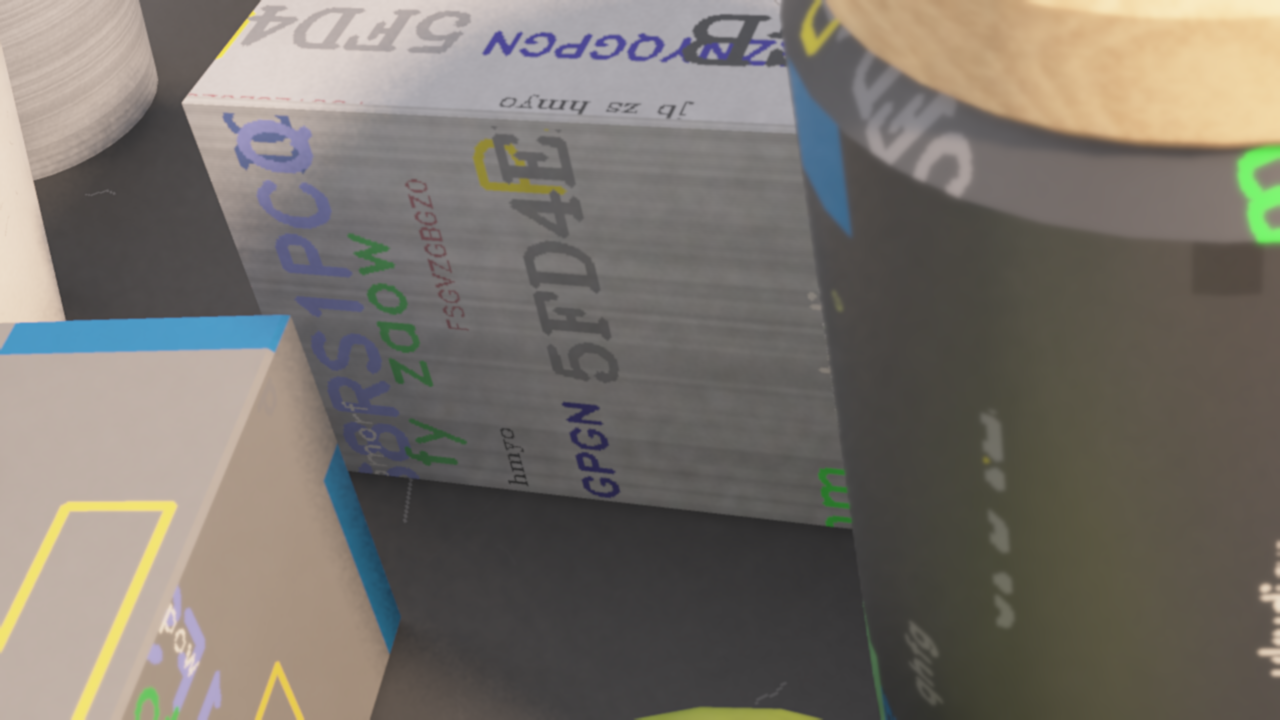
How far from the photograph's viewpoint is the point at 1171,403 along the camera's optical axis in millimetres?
168

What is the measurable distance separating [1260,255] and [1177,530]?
0.032m

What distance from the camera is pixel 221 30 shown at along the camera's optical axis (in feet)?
1.517

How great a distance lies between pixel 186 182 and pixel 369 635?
0.487 ft

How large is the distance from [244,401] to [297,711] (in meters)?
0.044

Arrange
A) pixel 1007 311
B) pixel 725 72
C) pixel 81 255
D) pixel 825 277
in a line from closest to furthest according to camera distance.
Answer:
pixel 1007 311, pixel 825 277, pixel 725 72, pixel 81 255

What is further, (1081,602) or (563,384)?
(563,384)

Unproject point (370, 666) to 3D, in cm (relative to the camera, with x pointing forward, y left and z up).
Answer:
(30.3, 4.0, -4.5)

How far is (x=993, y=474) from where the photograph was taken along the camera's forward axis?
0.607 ft

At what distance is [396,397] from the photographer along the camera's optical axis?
1.073ft

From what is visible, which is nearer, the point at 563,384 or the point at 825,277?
the point at 825,277

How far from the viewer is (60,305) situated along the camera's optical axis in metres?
0.381

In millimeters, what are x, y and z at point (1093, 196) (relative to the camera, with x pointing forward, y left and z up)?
(160, -35, 13)

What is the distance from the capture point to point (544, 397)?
316mm

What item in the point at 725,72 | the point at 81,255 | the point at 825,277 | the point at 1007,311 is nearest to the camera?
the point at 1007,311

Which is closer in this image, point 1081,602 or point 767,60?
point 1081,602

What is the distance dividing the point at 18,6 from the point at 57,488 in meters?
0.175

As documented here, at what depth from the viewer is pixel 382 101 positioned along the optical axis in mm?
287

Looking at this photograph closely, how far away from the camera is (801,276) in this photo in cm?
28.3

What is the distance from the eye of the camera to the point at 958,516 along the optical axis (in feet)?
0.634

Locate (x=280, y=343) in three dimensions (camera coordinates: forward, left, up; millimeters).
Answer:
(273, 48, 2)

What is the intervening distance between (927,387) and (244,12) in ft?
1.036

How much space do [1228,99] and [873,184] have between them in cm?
3.3
